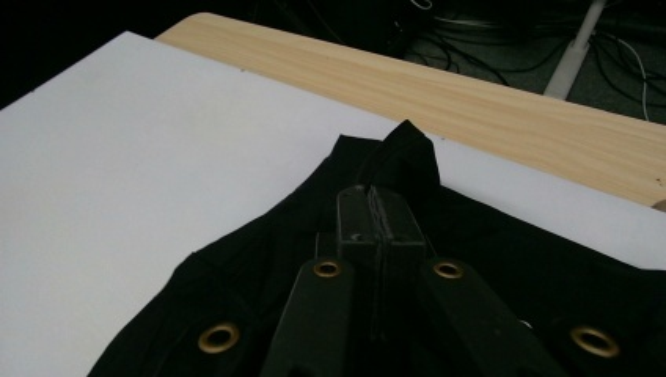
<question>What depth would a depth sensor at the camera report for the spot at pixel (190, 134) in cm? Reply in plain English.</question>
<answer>Measured from the camera, the spot at pixel (190, 134) is 28.1 centimetres away.</answer>
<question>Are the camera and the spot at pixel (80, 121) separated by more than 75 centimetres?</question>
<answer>no</answer>
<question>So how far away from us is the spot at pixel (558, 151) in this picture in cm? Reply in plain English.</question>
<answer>From where the picture was taken, the spot at pixel (558, 151) is about 24.2 centimetres away.</answer>
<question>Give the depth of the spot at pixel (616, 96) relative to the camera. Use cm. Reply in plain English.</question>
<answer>Along the camera's viewing axis, the spot at pixel (616, 96) is 111.8 centimetres out.</answer>
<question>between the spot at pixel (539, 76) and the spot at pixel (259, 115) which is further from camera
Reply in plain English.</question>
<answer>Comparing the spot at pixel (539, 76) with the spot at pixel (259, 115), the object at greater depth is the spot at pixel (539, 76).</answer>
